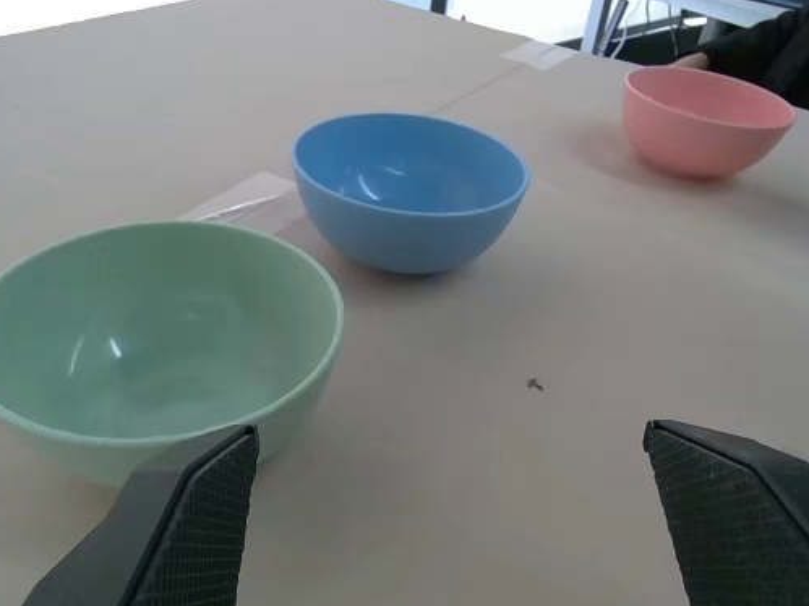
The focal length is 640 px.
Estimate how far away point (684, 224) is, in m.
0.45
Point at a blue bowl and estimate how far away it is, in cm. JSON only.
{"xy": [412, 195], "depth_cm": 40.2}
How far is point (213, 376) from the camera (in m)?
0.28
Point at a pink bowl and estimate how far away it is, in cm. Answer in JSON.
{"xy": [693, 122], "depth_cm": 44.5}
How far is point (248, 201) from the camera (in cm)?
41.3
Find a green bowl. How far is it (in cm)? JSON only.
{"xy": [130, 341], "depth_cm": 27.5}
